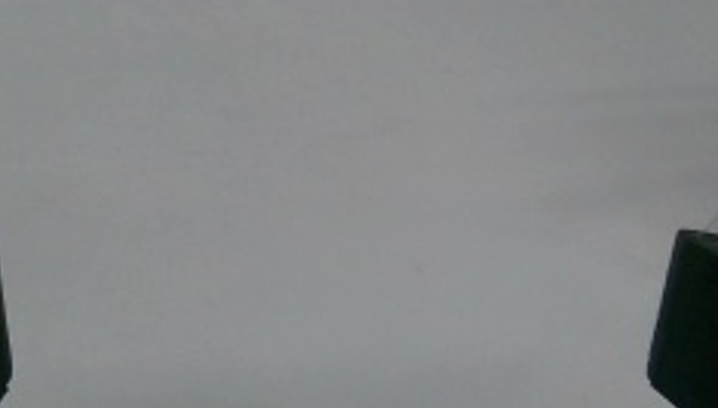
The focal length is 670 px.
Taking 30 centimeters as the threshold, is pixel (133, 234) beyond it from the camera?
No.
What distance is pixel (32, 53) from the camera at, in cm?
27.9 centimeters from the camera.
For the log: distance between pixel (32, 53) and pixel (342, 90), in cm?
~13.8 centimeters
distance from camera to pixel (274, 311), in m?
Estimated at 0.211 meters.
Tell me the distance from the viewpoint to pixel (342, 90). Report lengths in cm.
That's 31.0 centimeters.
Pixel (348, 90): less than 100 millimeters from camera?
No.
